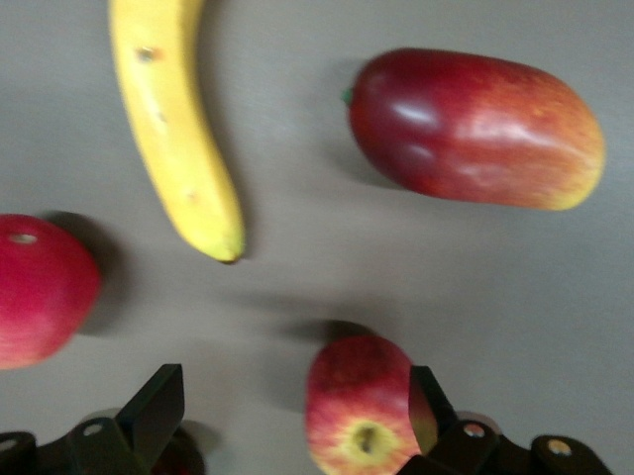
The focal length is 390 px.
Someone wants to drag the apple located at (362, 407) to the round red-pink fruit located at (41, 292). Do they drag it right or left in the picture?
left
Which way, up or down in the image, would the apple located at (362, 407) have to slide to end up at the round red-pink fruit located at (41, 292)?
up
